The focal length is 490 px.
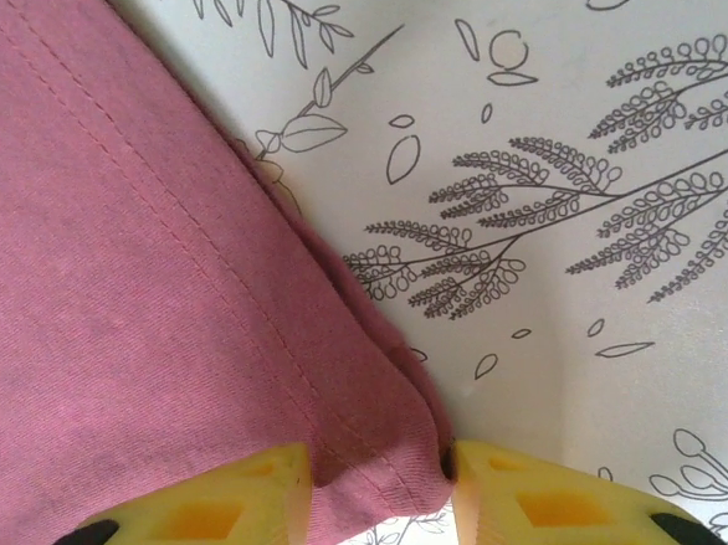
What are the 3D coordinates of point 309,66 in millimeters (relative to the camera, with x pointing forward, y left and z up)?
(83, 9, 35)

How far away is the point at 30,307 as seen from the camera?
0.10 meters

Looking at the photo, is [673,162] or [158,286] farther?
[158,286]

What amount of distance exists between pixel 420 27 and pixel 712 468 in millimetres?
92

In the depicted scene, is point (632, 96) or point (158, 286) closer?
point (632, 96)

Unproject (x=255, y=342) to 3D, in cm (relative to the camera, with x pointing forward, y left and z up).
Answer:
(9.3, 2.1, -1.3)

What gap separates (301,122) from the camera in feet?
0.28

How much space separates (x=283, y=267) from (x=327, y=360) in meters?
0.02

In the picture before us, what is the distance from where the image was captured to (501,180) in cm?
8.1

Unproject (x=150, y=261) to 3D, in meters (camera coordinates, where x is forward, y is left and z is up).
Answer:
(0.094, 0.041, 0.002)

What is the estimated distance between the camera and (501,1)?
74 millimetres

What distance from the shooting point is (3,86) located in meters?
0.09

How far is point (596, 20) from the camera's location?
72mm

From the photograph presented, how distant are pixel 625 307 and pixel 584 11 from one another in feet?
0.16

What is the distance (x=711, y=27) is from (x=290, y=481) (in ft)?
0.30

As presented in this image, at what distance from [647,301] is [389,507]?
2.44 inches

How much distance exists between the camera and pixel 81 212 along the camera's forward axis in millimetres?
94

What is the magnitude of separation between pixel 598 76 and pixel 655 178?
1.8 cm

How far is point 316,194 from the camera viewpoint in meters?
0.09

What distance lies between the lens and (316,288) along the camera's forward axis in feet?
0.30
